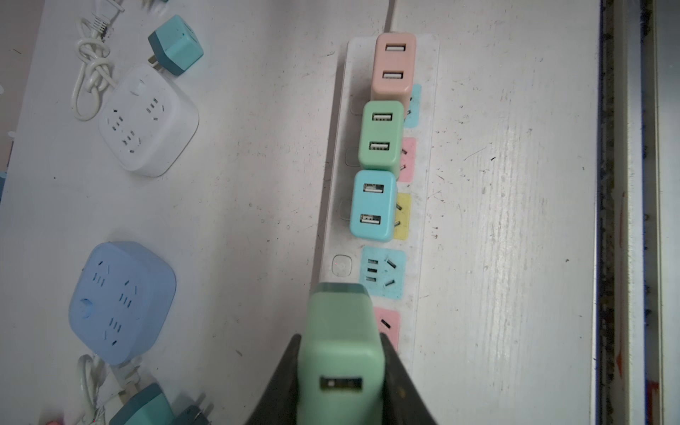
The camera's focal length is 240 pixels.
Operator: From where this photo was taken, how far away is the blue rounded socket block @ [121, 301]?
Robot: 23.8 cm
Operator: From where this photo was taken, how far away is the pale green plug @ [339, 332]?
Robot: 7.6 cm
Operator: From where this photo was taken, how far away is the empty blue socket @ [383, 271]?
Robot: 18.4 cm
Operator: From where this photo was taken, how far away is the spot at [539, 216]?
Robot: 19.1 cm
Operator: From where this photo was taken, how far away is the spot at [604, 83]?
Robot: 19.2 cm
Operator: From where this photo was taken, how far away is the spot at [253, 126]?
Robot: 25.9 cm
